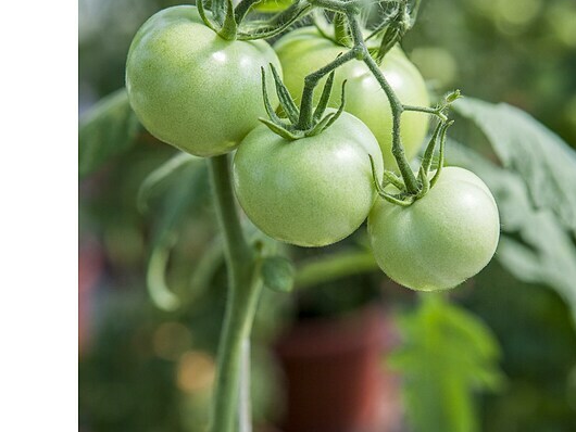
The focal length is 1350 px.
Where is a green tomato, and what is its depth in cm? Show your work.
Position in the image: (359, 87)
Edges: (278, 40), (426, 127)
Apparent size = sqrt((426 - 278)^2 + (127 - 40)^2) = 172 px
Physical size ≈ 6.8 cm
Depth = focal length * physical size / apparent size = 1350 * 6.8 / 172 = 53.4 cm
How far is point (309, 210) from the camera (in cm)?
49.1
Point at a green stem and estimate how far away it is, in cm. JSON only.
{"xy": [225, 376], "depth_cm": 61.6}
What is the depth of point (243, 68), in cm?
49.9
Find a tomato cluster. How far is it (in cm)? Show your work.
Position in the image: (312, 163)
Edges: (136, 39), (491, 254)
Apparent size = sqrt((491 - 136)^2 + (254 - 39)^2) = 415 px
Physical size ≈ 15.3 cm
Depth = focal length * physical size / apparent size = 1350 * 15.3 / 415 = 49.8 cm
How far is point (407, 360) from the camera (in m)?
0.913
